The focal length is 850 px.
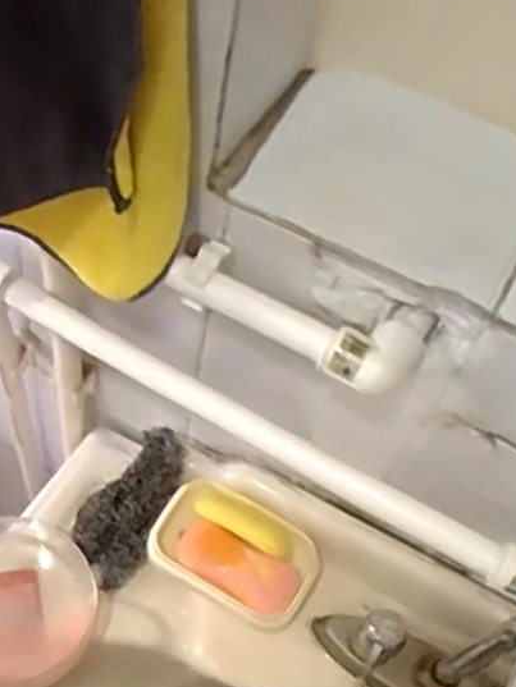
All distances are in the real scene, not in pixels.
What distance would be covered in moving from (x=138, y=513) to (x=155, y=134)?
302mm

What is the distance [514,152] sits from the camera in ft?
1.669

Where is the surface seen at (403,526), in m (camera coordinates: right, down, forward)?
(0.107, 0.137, 0.637)

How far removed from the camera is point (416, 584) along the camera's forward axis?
63.8cm

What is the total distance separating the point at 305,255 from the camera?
1.603 ft

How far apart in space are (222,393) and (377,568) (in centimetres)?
17.9

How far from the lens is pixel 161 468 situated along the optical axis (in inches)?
25.14

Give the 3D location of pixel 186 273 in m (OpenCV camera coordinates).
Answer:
(-0.041, -0.037, 0.489)

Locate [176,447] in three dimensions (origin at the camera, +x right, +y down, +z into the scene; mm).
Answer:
(-62, 79, 642)

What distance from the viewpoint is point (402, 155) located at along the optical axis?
1.638 feet

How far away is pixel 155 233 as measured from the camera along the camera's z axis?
0.476m

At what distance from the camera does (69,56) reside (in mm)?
392

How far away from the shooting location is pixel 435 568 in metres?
0.635

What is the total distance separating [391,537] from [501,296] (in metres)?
0.248

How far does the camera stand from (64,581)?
0.629m
